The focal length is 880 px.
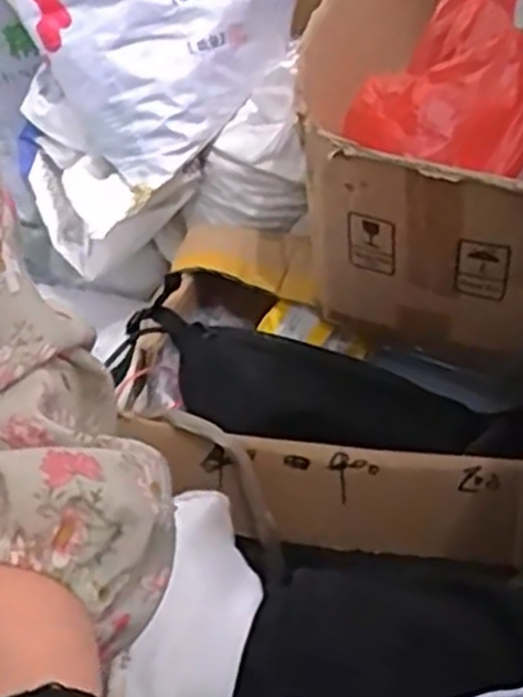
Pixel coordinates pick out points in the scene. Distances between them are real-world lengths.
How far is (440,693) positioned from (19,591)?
0.183 metres

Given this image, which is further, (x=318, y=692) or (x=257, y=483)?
(x=257, y=483)

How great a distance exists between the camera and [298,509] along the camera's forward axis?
28.73 inches

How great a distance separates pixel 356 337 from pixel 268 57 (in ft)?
1.171

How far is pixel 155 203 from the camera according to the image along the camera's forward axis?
97.9 cm

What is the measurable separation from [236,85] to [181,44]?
0.088 m

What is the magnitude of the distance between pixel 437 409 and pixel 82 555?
21.76 inches

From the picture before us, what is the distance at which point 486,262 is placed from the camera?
0.682 metres

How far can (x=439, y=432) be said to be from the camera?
0.774m

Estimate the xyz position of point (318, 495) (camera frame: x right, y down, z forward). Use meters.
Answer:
(0.047, 0.118, 0.726)

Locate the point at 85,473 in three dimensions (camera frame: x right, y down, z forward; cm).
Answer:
(-5.2, 3.7, 26.5)

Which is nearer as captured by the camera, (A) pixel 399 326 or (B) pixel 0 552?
(B) pixel 0 552

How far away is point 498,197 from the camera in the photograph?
2.042 ft

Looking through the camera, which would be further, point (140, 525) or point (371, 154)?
point (371, 154)

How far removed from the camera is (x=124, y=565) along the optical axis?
0.274m

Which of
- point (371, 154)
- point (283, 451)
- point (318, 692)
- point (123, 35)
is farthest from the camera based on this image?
point (123, 35)

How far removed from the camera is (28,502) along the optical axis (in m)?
0.254

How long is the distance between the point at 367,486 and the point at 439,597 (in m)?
0.296

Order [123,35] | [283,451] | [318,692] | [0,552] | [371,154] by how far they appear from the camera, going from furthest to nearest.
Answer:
1. [123,35]
2. [283,451]
3. [371,154]
4. [318,692]
5. [0,552]

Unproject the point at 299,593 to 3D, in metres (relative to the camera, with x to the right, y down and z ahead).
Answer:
(0.018, 0.117, 0.431)

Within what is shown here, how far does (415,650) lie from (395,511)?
0.342 meters

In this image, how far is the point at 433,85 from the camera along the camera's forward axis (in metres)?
0.699

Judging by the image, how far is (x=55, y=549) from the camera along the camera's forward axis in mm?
261
